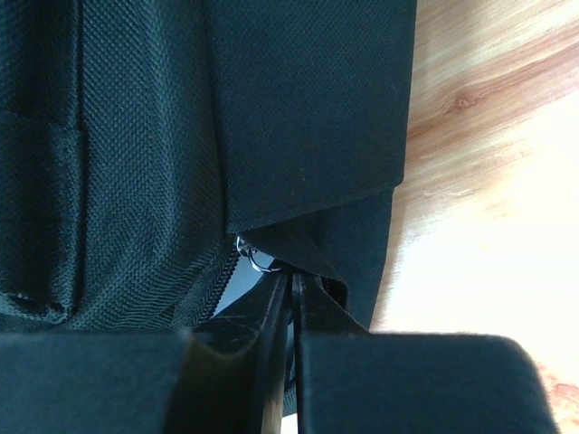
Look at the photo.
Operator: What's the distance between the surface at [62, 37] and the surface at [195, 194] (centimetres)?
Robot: 4cm
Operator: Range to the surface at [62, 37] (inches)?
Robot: 3in
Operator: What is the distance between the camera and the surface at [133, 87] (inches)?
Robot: 4in
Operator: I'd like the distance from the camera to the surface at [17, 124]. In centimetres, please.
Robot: 8cm
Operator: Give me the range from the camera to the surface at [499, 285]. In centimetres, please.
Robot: 17cm
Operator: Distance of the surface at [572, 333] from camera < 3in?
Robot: No
